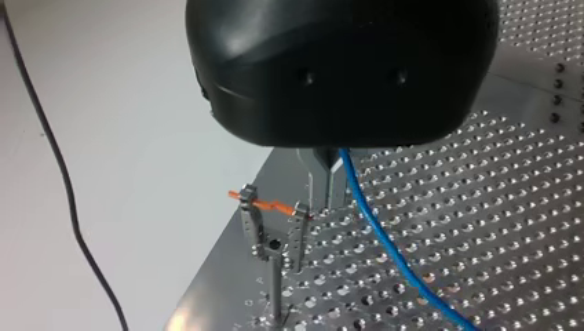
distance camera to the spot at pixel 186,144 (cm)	43.3
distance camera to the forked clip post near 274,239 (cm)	22.3
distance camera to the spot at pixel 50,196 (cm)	39.3
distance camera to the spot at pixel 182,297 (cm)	32.6
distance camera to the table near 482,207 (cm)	38.8
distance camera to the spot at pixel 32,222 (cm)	37.6
